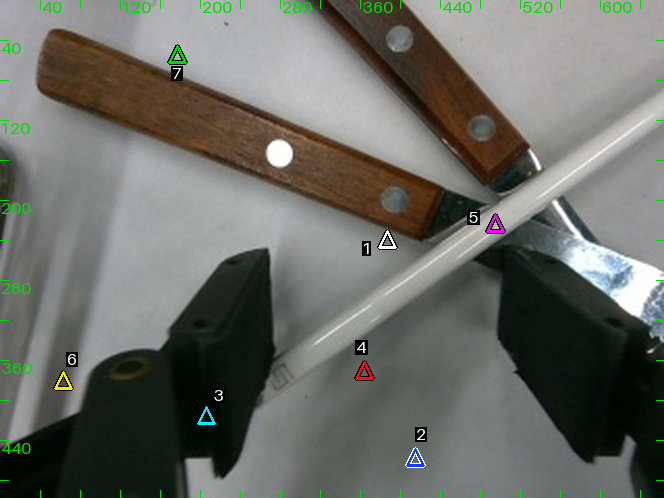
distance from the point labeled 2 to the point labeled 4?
25 millimetres
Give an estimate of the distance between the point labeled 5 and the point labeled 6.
113 millimetres
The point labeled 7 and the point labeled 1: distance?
68 millimetres
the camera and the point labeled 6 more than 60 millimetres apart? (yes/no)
Yes
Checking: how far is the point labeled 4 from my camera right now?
110 millimetres
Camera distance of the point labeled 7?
111 millimetres
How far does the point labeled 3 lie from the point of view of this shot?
66 millimetres
